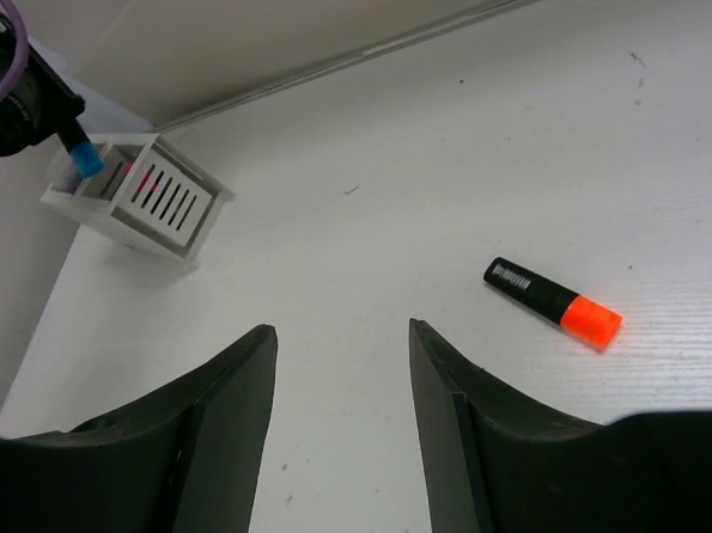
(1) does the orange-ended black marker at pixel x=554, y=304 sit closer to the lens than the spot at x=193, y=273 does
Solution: Yes.
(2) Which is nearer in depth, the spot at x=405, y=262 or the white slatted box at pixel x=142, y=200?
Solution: The spot at x=405, y=262 is closer.
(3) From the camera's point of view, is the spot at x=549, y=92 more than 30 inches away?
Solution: No.
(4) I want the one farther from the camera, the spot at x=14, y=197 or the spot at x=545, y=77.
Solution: The spot at x=14, y=197 is deeper.
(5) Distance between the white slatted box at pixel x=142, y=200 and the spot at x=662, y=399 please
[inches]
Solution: My estimate is 20.3 inches.
